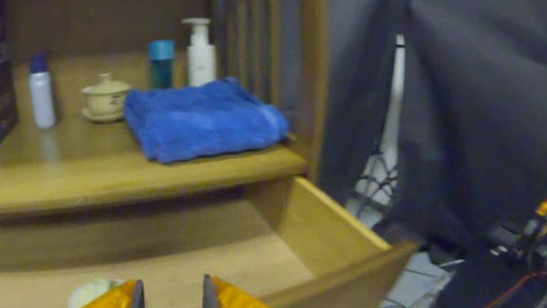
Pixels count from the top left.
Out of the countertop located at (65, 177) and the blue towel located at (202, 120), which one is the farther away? The blue towel is the more distant one.
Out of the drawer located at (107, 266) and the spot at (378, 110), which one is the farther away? The spot at (378, 110) is the more distant one.
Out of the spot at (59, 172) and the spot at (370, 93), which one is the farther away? The spot at (370, 93) is the more distant one.
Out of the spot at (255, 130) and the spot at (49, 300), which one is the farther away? The spot at (255, 130) is the more distant one.
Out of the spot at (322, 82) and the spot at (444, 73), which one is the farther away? The spot at (444, 73) is the more distant one.
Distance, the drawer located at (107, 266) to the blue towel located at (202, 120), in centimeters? It comes to 22.4 cm.
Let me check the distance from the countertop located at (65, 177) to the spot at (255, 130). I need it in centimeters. Roughly 22.2 cm in a straight line.
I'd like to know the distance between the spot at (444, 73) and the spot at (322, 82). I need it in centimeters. I'd say 78.5 cm.
